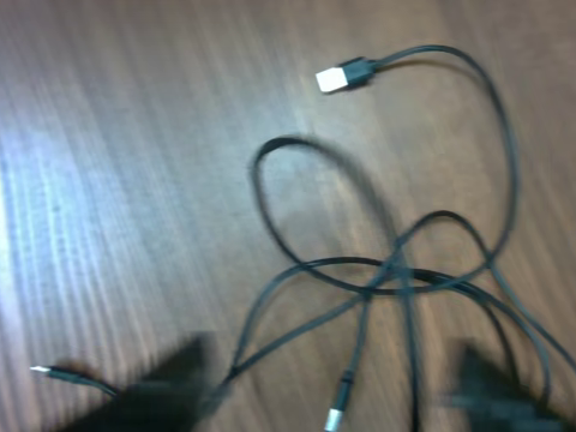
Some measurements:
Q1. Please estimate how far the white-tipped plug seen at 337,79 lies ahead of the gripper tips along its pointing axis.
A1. 18.4 cm.

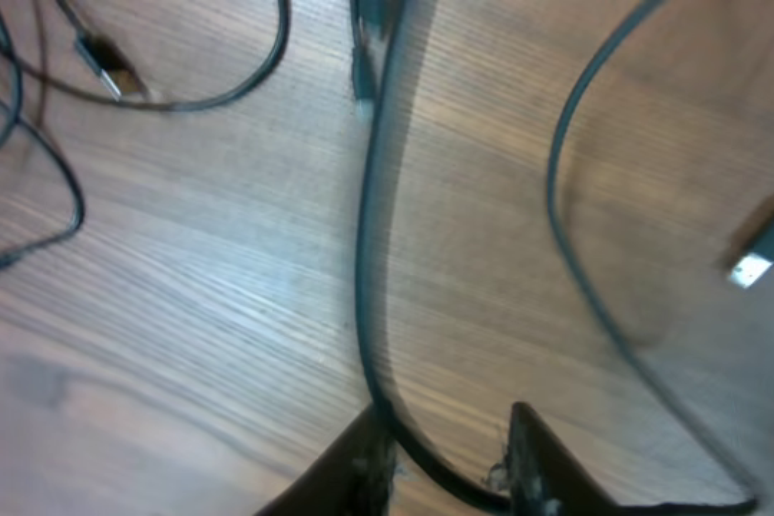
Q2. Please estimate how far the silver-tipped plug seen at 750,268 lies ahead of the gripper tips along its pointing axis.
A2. 11.7 cm.

